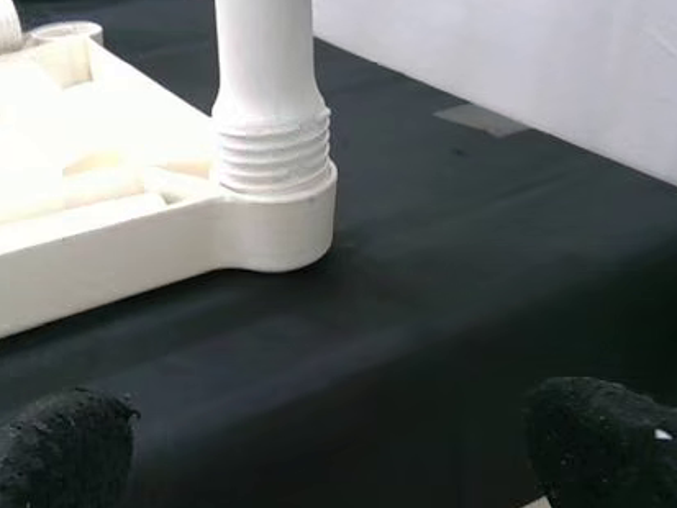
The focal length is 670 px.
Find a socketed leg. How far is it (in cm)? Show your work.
Location: (268, 113)
Edge pixels: (219, 81), (316, 75)
Size in the image = √((316 - 219)² + (81 - 75)²) = 97 px
Physical size ≈ 3.6 cm
Depth = focal length · physical size / size in the image = 670 · 3.6 / 97 = 24.9 cm
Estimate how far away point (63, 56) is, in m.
0.472
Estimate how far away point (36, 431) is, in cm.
7.7
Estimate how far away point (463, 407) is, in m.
0.268
